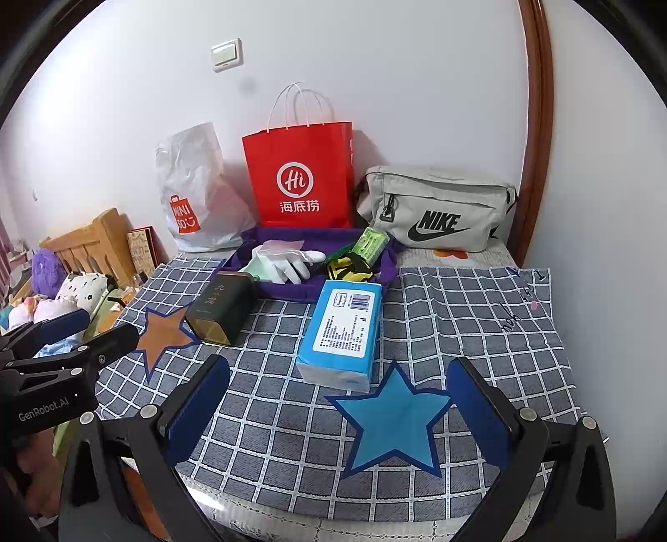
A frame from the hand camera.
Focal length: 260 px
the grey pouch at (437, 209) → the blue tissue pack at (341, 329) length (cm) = 35.1
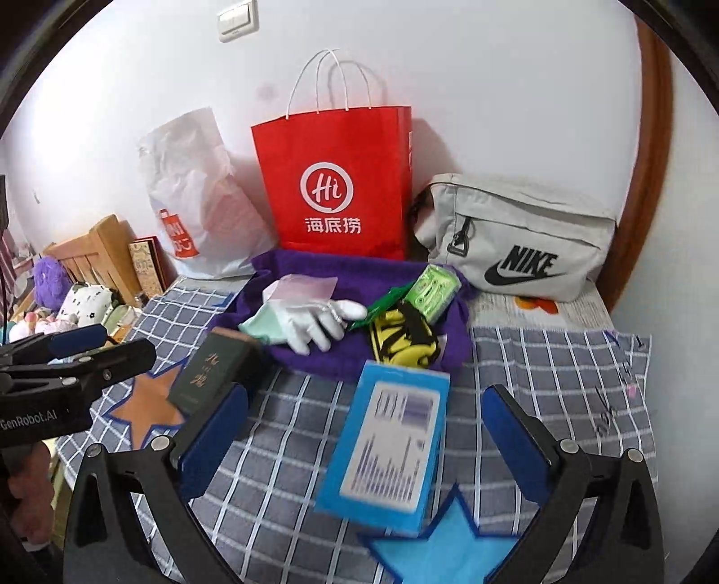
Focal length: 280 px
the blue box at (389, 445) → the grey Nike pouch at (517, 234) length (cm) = 33.4
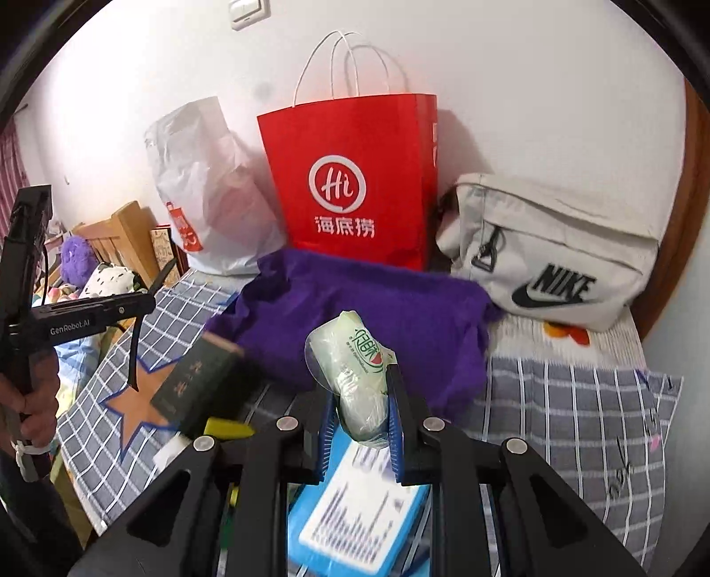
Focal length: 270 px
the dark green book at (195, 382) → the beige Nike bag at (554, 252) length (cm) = 44.3
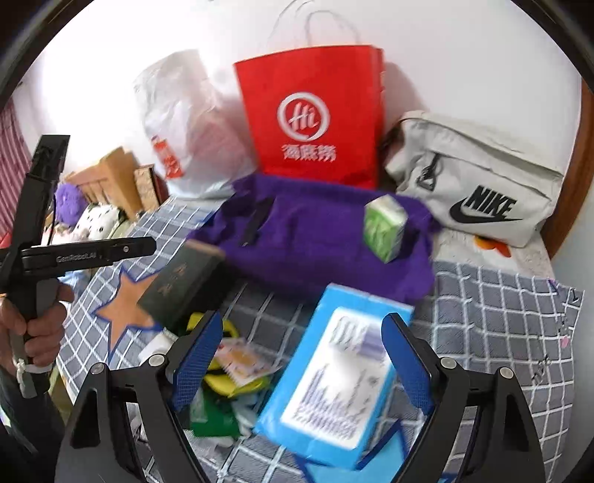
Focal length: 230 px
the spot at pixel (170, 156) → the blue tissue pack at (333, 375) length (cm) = 45.0
